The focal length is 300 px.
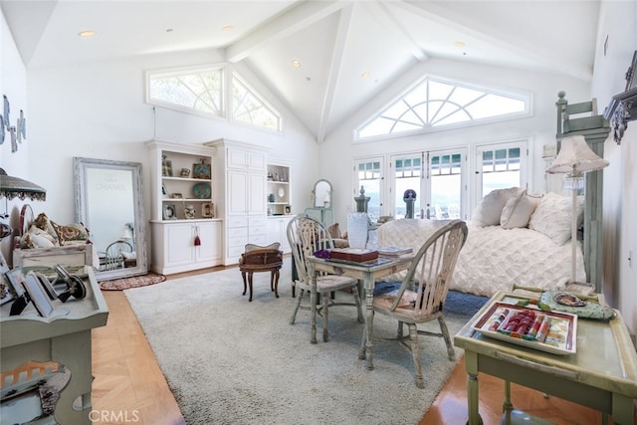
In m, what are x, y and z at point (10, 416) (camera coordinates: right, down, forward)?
(-1.01, 0.67, 0.99)

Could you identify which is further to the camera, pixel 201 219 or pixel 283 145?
pixel 283 145

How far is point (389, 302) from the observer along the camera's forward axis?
81.8 inches

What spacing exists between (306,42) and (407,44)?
5.95 feet

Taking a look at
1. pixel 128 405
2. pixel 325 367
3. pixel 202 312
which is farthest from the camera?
pixel 202 312

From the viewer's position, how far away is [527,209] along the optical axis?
2934mm

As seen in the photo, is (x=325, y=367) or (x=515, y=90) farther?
(x=515, y=90)

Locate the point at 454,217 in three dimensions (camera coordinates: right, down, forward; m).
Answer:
(2.64, 0.10, 5.89)

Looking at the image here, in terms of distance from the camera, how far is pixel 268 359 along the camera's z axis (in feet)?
7.07

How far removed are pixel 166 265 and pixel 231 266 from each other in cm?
107

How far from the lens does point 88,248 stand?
3.12 meters

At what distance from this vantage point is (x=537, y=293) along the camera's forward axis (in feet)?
5.61

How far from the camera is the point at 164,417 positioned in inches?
62.8

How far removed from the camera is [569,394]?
0.95 m

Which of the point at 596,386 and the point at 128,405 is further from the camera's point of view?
the point at 128,405

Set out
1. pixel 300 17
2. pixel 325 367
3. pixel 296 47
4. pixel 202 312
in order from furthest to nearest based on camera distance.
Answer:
pixel 296 47, pixel 300 17, pixel 202 312, pixel 325 367

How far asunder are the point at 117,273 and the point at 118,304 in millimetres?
1370

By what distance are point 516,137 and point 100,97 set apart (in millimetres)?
6700

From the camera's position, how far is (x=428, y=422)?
5.06ft

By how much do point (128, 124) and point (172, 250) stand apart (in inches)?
82.5

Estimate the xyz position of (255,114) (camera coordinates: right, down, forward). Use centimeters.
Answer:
(-138, -214, 663)

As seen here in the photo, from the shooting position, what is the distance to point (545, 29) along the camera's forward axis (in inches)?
139

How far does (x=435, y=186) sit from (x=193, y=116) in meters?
4.84
